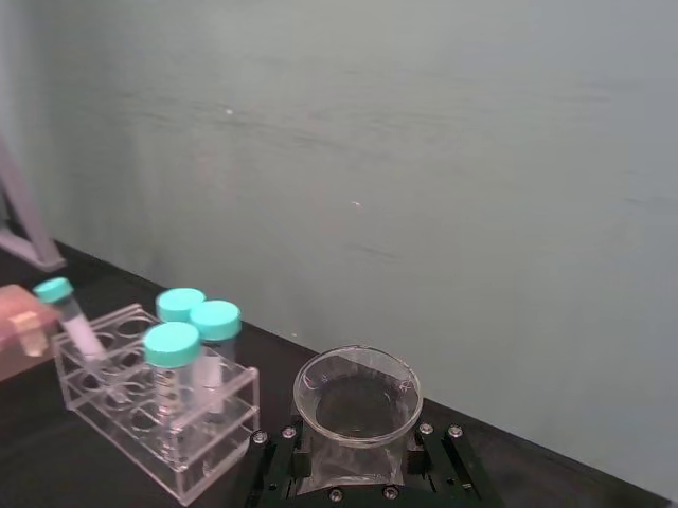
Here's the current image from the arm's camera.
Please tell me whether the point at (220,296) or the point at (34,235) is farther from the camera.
point at (220,296)

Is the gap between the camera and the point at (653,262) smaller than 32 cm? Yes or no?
No.

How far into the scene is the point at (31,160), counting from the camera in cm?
137.1

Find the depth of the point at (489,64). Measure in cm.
59.9

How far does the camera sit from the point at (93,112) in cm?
110.7

